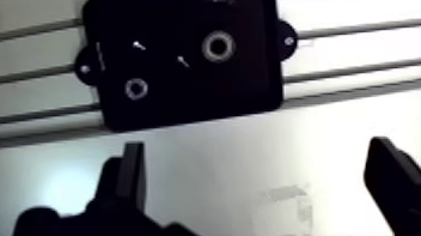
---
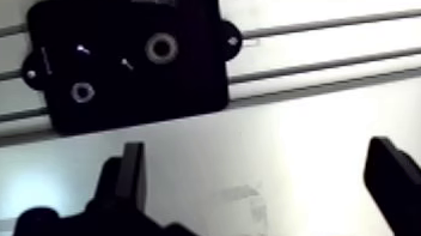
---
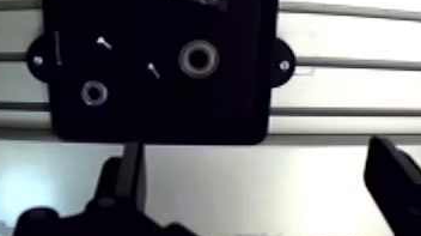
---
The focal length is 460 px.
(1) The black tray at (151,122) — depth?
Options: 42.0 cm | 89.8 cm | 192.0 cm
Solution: 42.0 cm
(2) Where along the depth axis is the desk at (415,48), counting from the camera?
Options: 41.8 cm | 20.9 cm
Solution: 41.8 cm
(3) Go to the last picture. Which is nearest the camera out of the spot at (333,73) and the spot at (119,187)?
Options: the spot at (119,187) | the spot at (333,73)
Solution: the spot at (119,187)
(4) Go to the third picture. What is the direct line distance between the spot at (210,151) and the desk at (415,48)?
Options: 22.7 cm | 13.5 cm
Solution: 22.7 cm
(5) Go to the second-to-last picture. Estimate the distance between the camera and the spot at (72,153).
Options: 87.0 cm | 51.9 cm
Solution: 51.9 cm
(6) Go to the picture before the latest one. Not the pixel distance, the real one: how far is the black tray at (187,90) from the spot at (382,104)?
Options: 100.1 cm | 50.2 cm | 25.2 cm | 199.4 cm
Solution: 25.2 cm
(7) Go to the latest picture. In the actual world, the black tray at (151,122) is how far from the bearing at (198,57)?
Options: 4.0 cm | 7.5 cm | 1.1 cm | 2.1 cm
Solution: 7.5 cm
